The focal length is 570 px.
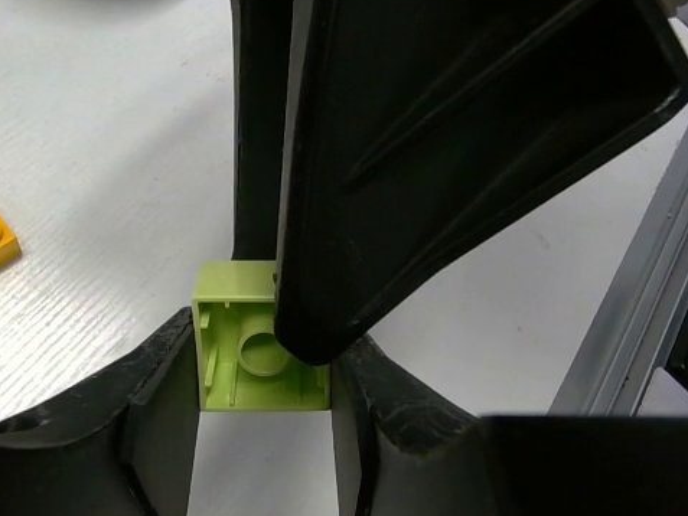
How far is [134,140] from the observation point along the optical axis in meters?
0.298

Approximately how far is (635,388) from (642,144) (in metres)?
0.200

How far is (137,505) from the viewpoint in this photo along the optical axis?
7.9cm

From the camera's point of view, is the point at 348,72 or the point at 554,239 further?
the point at 554,239

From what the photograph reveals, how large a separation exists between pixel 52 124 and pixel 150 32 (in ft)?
0.279

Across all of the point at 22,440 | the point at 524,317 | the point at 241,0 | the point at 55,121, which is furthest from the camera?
the point at 524,317

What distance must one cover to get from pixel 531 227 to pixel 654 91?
0.307 metres

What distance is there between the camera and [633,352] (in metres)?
0.389

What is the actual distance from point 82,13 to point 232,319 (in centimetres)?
26.9

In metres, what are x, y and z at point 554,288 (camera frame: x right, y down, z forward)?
(0.135, 0.020, 0.380)

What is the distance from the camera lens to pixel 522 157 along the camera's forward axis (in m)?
0.102

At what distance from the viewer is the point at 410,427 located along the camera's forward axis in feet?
0.241

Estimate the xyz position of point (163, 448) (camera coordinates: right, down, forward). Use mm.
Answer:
(-31, 33, 95)

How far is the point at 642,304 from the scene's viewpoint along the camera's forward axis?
0.407 meters

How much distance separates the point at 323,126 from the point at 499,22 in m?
0.033

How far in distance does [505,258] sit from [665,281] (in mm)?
135

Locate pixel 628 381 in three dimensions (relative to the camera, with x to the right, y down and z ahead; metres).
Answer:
(0.180, 0.079, 0.378)

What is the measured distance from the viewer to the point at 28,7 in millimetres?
298

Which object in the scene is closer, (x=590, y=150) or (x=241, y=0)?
(x=590, y=150)

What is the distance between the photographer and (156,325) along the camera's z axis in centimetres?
27.2

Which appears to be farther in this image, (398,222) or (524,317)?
(524,317)

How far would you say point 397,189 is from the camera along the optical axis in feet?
0.321

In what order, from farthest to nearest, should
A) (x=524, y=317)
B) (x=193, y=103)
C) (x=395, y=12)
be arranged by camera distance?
(x=524, y=317) → (x=193, y=103) → (x=395, y=12)
